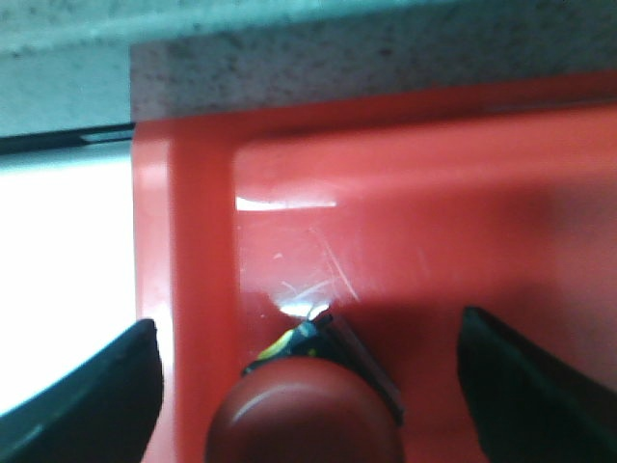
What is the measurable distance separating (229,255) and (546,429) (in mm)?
108

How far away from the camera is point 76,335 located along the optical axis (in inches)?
6.70

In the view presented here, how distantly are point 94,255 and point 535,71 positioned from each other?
0.15m

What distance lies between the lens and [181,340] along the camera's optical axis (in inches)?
5.43

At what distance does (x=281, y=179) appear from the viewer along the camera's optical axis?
0.16m

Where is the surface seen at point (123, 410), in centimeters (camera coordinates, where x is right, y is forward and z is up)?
(-3.5, 9.1, -3.6)

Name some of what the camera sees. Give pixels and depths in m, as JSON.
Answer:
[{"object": "red tray", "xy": [434, 222], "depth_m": 0.155}]

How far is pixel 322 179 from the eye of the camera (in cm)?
16.1

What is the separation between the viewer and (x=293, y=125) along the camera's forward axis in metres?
0.16

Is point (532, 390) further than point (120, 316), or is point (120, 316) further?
point (120, 316)

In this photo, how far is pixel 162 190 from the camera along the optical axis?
140 millimetres

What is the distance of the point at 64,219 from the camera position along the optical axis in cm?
17.5

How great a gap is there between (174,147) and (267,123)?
0.03 meters

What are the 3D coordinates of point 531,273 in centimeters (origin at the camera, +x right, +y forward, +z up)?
(7.1, 15.0, -1.7)

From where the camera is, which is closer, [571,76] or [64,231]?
[571,76]

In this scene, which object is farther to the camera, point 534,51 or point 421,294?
point 421,294

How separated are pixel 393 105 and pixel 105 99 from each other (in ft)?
0.27

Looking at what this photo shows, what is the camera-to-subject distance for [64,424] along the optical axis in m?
0.07
